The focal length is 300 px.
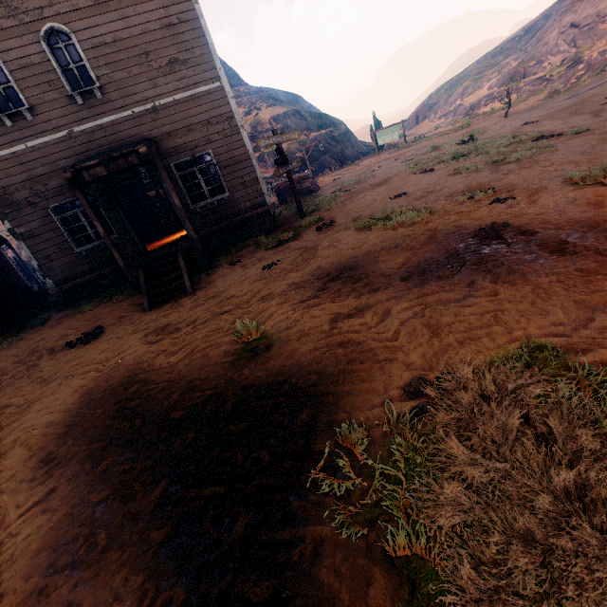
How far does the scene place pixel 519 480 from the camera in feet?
5.21

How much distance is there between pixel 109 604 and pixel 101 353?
530cm

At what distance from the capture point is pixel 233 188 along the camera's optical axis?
10.9 meters

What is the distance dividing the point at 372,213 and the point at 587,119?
31.6 feet

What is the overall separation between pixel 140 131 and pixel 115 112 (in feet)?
2.60

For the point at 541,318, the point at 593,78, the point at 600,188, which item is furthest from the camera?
the point at 593,78

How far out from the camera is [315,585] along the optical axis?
1.70 meters

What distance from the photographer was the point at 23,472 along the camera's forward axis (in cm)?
353

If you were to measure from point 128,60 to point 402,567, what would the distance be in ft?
41.4

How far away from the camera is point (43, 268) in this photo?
1000cm

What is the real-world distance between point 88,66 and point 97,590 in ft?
39.2

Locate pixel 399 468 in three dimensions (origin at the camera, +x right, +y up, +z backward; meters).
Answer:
(0.67, -1.15, -2.12)

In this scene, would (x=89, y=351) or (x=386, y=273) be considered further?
(x=89, y=351)

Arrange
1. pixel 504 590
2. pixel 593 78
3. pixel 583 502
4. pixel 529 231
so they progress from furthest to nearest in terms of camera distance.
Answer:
pixel 593 78 → pixel 529 231 → pixel 583 502 → pixel 504 590

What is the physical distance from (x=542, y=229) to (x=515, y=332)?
114 inches

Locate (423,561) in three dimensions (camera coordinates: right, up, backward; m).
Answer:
(0.65, -1.40, -1.65)

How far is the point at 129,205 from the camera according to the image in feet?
55.5

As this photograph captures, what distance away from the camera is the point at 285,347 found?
13.4 feet

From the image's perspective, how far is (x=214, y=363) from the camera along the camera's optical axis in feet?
14.2

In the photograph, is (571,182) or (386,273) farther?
(571,182)

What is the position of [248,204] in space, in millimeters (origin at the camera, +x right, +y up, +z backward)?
(-2041, 3646, -11164)

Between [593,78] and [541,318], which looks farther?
[593,78]

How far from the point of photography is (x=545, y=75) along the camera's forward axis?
2806 centimetres
